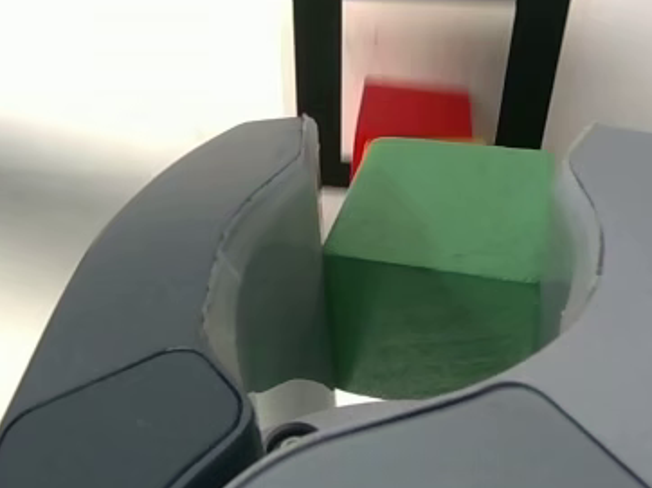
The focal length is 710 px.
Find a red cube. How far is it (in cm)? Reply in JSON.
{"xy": [413, 108], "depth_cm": 25.5}
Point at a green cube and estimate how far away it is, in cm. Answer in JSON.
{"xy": [442, 271], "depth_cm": 11.1}
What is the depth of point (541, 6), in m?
0.244
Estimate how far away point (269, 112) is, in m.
0.286
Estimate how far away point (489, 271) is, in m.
0.110
